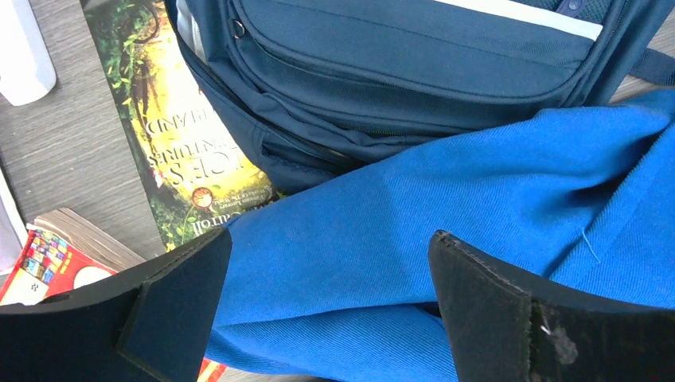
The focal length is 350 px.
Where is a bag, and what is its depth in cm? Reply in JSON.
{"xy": [341, 79], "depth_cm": 22.0}
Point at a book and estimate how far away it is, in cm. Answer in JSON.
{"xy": [204, 185], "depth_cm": 27.9}
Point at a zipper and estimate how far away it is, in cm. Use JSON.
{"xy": [345, 158], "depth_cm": 24.7}
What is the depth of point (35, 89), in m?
0.261
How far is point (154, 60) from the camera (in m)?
0.264
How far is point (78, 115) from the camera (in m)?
0.286
